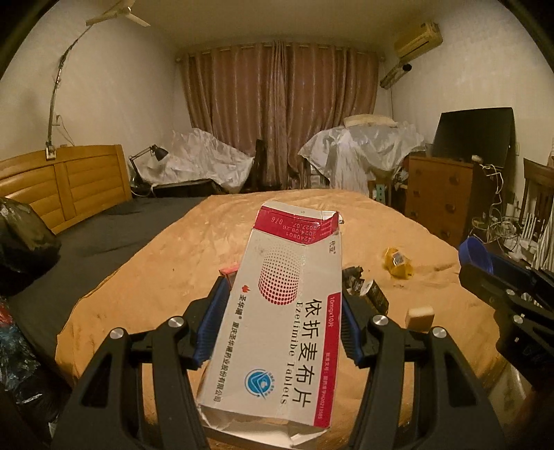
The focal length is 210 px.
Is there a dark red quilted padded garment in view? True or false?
False
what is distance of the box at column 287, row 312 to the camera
Around 10 cm
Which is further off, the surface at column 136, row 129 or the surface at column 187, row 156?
The surface at column 187, row 156
